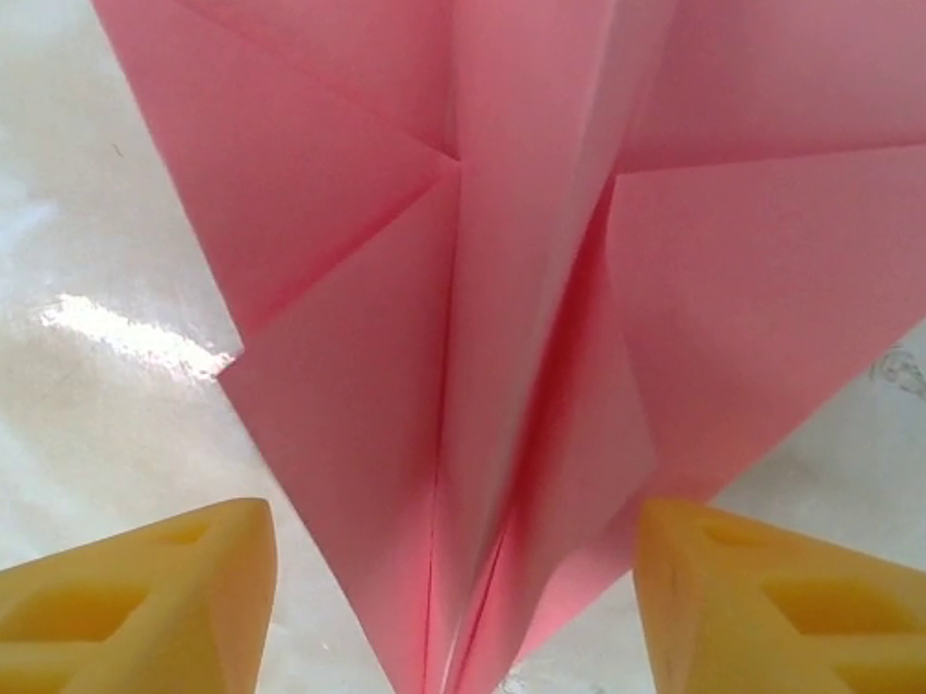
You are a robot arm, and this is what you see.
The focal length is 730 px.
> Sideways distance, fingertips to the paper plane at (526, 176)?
Probably 0.8 cm right.
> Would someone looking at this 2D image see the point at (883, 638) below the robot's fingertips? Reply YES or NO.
YES.
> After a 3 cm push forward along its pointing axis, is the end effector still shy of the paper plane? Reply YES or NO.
NO
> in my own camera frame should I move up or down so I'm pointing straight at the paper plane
Move the hand up.
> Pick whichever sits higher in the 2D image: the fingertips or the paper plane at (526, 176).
In the 2D image, the paper plane at (526, 176) appears higher than the fingertips.
